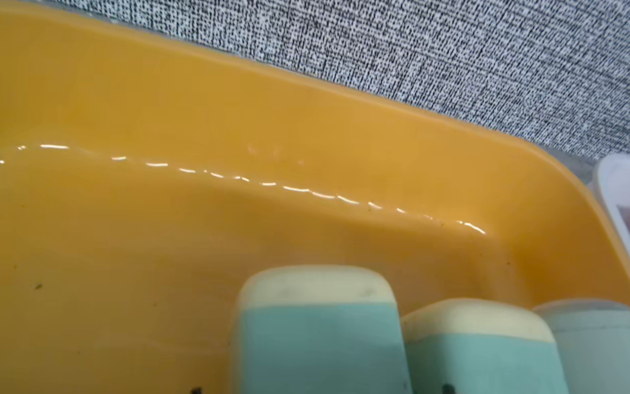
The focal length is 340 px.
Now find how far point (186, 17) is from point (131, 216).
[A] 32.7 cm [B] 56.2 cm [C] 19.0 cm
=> C
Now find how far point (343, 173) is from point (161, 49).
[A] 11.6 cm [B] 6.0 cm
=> A
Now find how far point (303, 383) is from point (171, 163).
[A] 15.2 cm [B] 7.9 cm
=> A
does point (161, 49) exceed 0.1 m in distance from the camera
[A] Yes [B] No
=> A
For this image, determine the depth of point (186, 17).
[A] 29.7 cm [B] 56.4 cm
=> A
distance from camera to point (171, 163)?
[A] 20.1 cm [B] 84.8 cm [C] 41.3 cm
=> A
